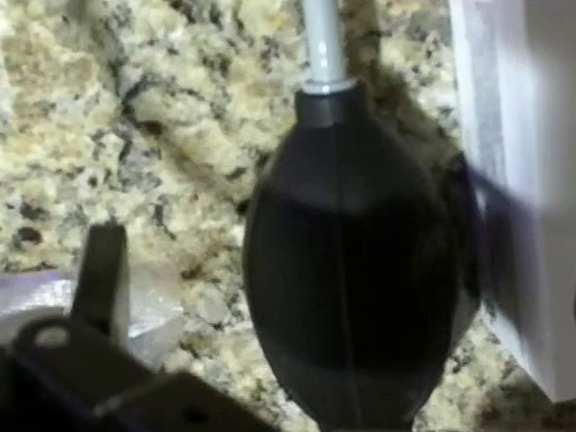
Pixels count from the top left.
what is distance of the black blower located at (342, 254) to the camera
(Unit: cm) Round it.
19 centimeters
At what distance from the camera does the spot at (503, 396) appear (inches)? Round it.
11 inches
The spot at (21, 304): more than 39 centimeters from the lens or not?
no
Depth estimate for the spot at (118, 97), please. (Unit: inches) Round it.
9 inches
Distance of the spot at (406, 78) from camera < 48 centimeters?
yes
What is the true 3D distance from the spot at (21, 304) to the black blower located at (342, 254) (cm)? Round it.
8 centimeters
